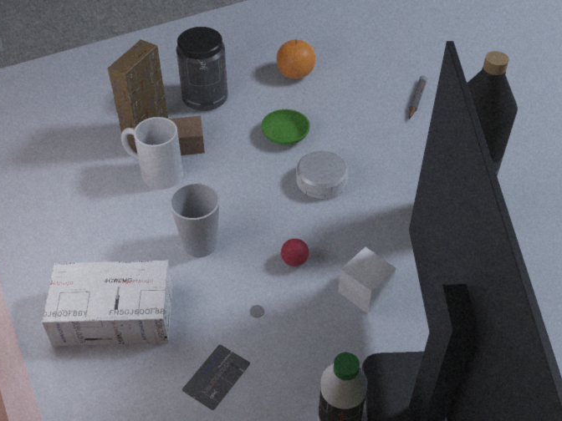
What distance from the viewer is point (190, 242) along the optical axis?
1.122 metres

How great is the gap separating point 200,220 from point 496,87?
44.3cm

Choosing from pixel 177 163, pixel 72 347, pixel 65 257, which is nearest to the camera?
pixel 72 347

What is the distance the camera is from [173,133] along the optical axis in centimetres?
122.7

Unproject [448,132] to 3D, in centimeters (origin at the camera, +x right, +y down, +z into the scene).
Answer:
(18.6, -8.7, 83.8)

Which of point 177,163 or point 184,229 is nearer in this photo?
point 184,229

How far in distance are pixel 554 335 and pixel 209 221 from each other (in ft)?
1.688

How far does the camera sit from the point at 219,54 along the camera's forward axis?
1304 millimetres

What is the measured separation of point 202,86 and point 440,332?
709 millimetres

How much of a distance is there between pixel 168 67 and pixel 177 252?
0.464 meters

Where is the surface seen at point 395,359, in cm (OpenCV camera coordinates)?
(15.7, 20.3, 102.6)

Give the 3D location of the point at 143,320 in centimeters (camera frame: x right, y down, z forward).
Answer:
(-18.5, 14.8, 100.8)

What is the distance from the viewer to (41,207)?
1222mm

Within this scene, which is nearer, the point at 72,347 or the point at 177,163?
the point at 72,347

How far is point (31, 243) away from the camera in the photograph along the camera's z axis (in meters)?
1.172

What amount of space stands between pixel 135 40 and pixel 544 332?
1.151 metres

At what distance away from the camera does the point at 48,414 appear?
3.220 ft

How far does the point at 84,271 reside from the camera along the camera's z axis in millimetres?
1060

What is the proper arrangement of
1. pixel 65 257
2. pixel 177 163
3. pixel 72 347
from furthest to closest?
pixel 177 163 > pixel 65 257 > pixel 72 347

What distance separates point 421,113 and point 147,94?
1.628 feet

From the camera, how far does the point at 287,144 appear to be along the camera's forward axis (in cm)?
130.2

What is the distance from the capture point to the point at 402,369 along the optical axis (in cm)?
101.5
